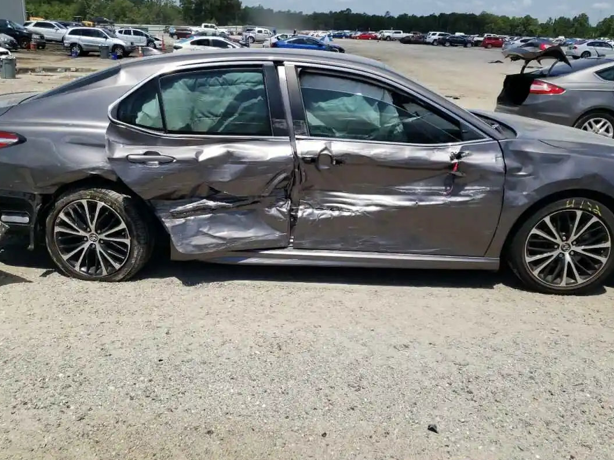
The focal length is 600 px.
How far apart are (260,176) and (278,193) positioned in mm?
178

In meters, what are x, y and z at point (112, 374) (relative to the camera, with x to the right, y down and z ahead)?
(-1.07, 0.79, 3.29)

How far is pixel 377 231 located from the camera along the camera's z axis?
4.20 metres

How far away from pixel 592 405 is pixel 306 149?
229cm

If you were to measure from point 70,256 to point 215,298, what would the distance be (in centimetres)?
112

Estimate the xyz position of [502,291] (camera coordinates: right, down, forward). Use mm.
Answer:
(1442, 453, 4486)

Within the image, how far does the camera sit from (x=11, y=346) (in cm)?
354

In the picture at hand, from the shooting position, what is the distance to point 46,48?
133 ft

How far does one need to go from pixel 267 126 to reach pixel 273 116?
8 cm

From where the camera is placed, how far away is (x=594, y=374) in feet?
11.4

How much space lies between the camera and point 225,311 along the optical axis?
4030 mm

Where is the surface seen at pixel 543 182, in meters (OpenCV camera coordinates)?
(1.61, -0.32, 4.14)

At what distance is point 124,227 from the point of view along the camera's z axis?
4246mm

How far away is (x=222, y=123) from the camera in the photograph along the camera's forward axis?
4202mm

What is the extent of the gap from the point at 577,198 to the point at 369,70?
170 centimetres

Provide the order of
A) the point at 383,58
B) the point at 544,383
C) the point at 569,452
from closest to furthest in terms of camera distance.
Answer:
the point at 569,452
the point at 544,383
the point at 383,58

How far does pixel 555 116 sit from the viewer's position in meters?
9.07

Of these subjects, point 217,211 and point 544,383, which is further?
point 217,211

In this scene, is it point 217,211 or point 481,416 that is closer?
point 481,416

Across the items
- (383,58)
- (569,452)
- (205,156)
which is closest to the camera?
(569,452)

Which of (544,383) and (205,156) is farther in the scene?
(205,156)

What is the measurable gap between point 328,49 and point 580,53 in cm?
2030

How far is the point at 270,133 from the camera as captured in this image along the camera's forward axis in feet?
13.7
